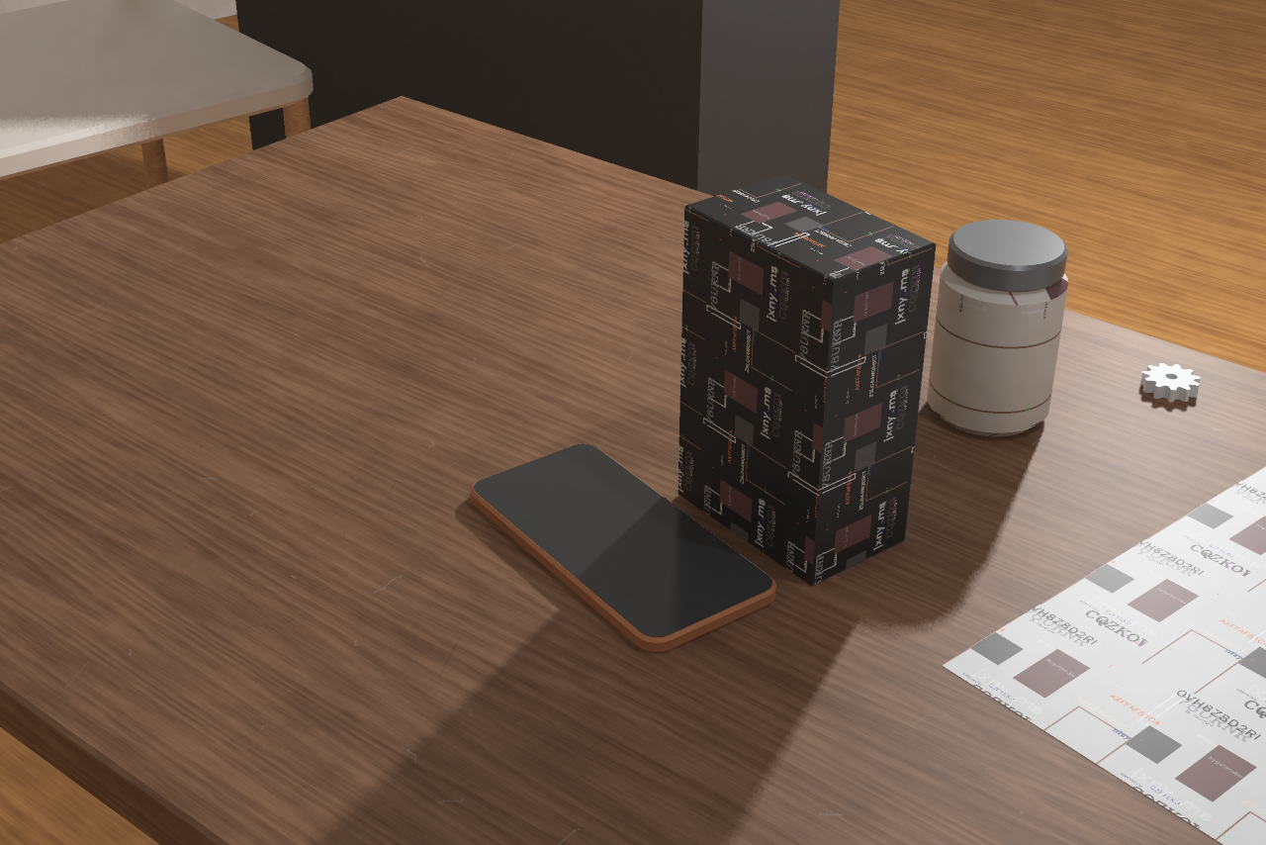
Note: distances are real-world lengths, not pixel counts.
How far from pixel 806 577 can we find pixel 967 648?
8.3 centimetres

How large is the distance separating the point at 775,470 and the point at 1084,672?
0.164m

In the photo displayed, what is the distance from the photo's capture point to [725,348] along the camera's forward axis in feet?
2.619

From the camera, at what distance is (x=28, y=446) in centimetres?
90.7

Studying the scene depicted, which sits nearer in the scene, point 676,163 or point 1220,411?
point 1220,411

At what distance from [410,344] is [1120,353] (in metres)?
0.416

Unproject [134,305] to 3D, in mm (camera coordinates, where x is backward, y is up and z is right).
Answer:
(-1049, 72, -305)

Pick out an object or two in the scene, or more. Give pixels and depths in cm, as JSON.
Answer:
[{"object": "box", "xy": [801, 372], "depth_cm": 75.8}, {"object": "phone", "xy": [623, 546], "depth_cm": 81.7}]

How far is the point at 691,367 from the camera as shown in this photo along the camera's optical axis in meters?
0.825

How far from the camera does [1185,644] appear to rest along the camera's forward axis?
2.519ft

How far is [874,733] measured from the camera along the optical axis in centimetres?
71.6

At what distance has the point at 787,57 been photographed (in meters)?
1.875

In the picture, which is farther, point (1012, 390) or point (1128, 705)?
point (1012, 390)

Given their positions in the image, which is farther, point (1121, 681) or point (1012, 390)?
point (1012, 390)

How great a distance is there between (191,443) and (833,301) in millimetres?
374

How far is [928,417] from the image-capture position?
36.98 inches

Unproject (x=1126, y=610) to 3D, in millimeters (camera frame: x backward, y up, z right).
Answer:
(-789, -87, 227)

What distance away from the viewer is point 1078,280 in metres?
2.465
